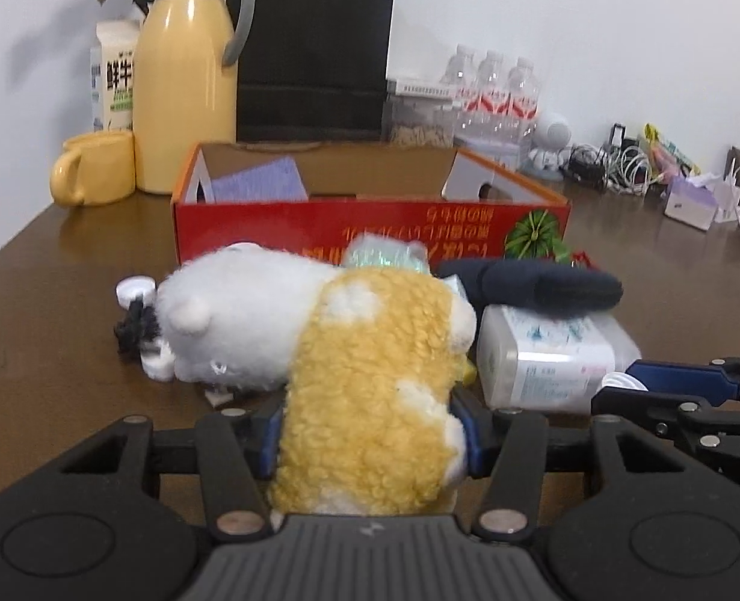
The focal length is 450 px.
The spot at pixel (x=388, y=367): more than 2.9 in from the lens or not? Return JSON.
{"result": true}
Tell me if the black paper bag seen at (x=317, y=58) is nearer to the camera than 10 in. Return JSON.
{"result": false}
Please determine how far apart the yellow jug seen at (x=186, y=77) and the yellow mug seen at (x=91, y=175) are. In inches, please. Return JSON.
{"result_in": 6.4}
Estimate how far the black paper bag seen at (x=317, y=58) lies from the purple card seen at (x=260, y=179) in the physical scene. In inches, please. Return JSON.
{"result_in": 10.0}
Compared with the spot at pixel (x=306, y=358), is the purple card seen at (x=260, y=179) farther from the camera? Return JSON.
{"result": true}
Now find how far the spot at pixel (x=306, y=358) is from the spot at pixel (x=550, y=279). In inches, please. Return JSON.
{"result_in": 6.5}
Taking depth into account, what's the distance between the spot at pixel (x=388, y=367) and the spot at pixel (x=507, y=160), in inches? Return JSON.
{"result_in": 26.8}
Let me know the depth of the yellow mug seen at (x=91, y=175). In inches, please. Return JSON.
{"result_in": 17.5}
